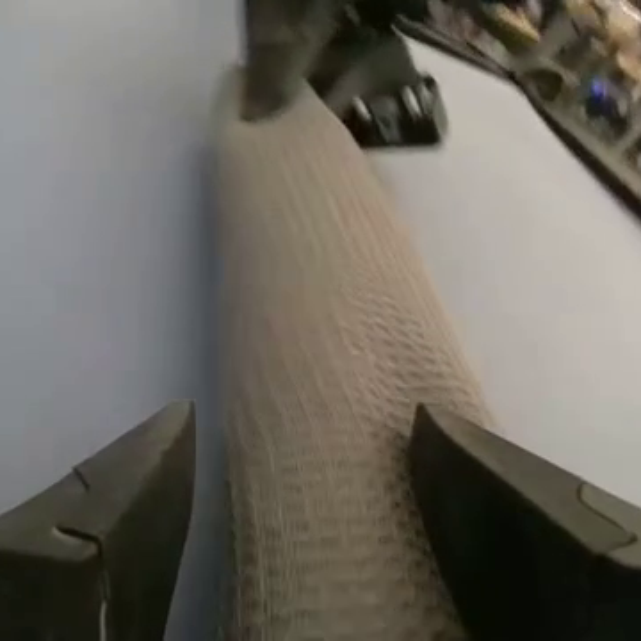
(1) How far left/right must the TCP travel to sit in line with the roll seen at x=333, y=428 in centimetres?
Solution: 0.5 cm right.
(2) Hand frame: the roll's up/down offset from the tool axis in centimetres?
Solution: 0.3 cm down.
